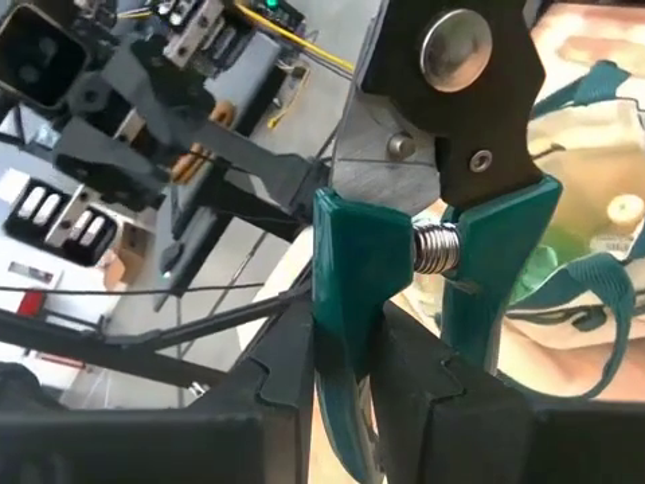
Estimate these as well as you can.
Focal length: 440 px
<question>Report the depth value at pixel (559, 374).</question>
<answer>38.0 centimeters</answer>
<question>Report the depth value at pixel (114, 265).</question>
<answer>531.5 centimeters</answer>
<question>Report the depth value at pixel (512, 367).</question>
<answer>41.3 centimeters</answer>
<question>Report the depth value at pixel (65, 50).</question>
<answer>22.8 centimeters</answer>
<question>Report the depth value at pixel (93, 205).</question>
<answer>26.0 centimeters</answer>
